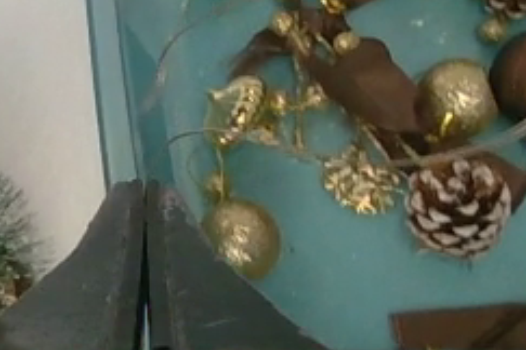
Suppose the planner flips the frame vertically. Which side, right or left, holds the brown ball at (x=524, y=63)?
right

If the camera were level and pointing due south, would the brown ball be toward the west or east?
west

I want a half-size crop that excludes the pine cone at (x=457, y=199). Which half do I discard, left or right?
right

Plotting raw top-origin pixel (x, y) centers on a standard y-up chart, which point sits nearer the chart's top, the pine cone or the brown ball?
the pine cone

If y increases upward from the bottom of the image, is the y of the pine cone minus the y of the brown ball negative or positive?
negative

